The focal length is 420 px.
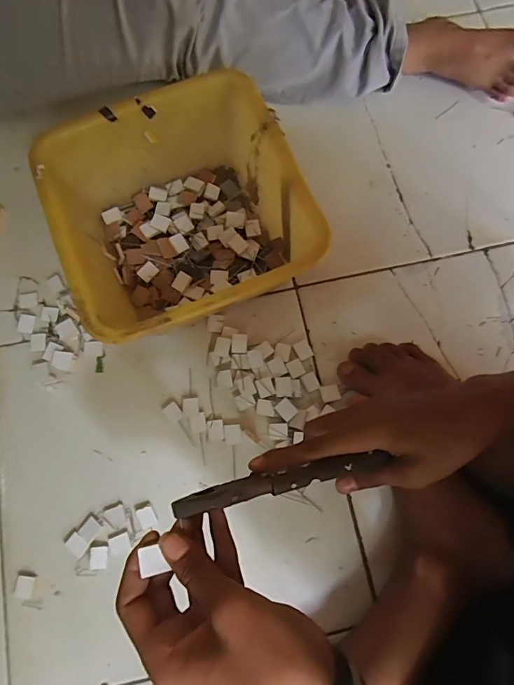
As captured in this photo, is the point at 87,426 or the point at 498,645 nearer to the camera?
the point at 498,645

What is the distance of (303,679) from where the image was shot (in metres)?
0.22

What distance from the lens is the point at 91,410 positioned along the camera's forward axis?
0.51 meters

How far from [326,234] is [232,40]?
320 millimetres

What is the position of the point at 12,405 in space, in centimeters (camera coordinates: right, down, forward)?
(-29.6, 7.6, 50.6)

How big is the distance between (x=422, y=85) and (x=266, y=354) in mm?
476

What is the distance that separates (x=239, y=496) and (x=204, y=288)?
297 millimetres

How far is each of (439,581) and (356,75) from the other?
0.64 meters

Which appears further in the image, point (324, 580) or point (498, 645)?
point (324, 580)

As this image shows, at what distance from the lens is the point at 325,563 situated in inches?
18.40

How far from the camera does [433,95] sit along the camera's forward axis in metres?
0.62

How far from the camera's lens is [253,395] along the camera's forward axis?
50.5cm

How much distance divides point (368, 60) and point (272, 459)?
0.57 meters

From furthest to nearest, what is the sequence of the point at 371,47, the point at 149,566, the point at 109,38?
the point at 371,47
the point at 109,38
the point at 149,566

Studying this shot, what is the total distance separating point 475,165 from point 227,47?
0.38 metres

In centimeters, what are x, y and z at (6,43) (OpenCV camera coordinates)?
(-31.9, -38.1, 53.3)

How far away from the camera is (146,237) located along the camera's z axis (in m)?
0.53

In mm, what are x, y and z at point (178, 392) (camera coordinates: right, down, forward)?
(-96, 61, 512)

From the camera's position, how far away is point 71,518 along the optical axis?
476 millimetres

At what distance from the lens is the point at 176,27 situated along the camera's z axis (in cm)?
51.1

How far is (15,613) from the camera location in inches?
17.79

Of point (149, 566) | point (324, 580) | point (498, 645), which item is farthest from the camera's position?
point (324, 580)

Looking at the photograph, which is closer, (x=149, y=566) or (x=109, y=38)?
(x=149, y=566)
